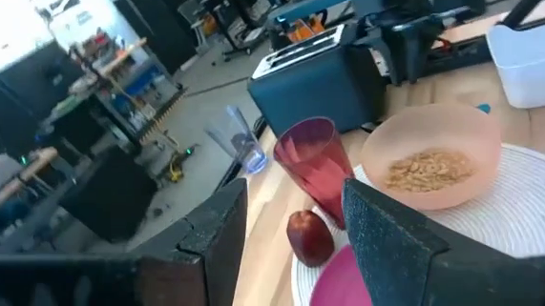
the tumbler at (317, 162) lateral side relative to the gripper: Right.
jaw tips to the tumbler at (317, 162) forward along the approach axis: 244 millimetres.
